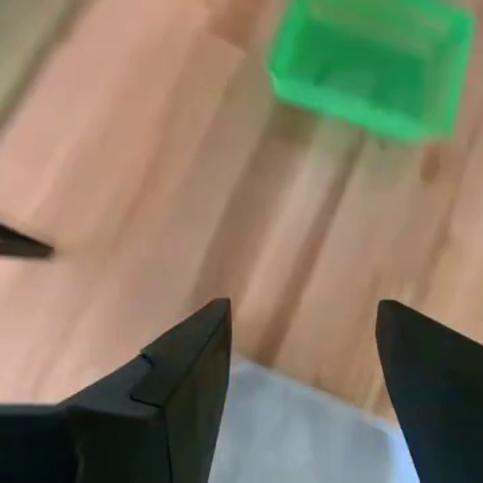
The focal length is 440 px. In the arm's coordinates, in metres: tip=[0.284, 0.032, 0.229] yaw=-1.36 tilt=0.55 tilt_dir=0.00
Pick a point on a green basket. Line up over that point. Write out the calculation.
Green basket: pixel (369, 59)
Spot straight below the gripper: (247, 326)
Gap right in the picture ~ 0.109 m
Gap up in the picture ~ 0.244 m
Picture right, in the arm's axes = (cos(yaw), sin(yaw)) = (cos(-1.36), sin(-1.36)) = (0.209, -0.978)
Picture up, in the arm's axes = (-sin(yaw), cos(yaw)) = (0.978, 0.209)
Move = gap right * picture right + gap up * picture up = 0.109 * (0.209, -0.978) + 0.244 * (0.978, 0.209) = (0.261, -0.056) m
New position = tip + move = (0.284, 0.032) + (0.261, -0.056) = (0.545, -0.024) m
Distance to move = sqrt(0.261**2 + (-0.056)**2) = 0.267 m
Lined up before moving (within 0.02 m)? 0.267 >= 0.02, so no
